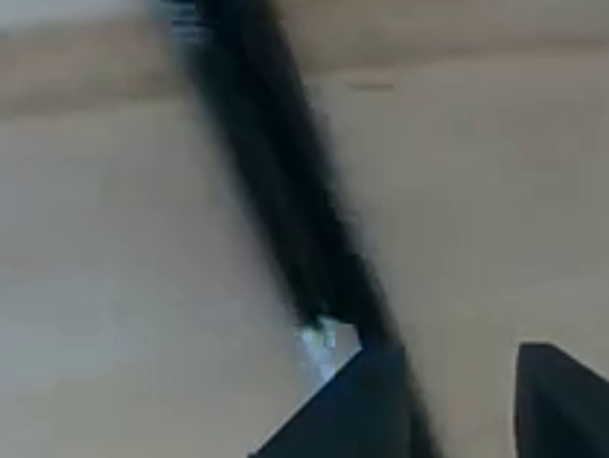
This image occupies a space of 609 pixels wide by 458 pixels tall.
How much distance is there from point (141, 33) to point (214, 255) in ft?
0.096

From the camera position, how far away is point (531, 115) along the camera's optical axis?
12.1cm

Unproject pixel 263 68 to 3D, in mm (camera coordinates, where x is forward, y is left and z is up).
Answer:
(116, 5, 19)

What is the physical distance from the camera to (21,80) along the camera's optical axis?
11.8 centimetres

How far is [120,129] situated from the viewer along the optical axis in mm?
120

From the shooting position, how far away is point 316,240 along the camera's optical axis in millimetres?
122

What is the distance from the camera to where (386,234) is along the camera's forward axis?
0.125 m

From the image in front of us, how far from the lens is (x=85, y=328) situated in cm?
12.6

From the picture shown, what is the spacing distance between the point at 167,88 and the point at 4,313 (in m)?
0.036

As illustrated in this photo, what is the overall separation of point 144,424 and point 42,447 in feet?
0.046

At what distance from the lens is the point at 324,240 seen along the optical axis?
0.122m

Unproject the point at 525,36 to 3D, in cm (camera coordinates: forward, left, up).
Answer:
(11.8, -2.8, 2.5)

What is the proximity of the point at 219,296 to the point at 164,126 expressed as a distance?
0.023 metres

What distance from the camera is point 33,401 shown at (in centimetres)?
12.8

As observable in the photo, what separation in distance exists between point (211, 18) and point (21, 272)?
4.1cm

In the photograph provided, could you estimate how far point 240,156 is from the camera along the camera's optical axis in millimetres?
118

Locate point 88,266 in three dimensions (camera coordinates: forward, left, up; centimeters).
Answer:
(12.4, 2.7, -0.5)

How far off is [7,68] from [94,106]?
0.011 metres
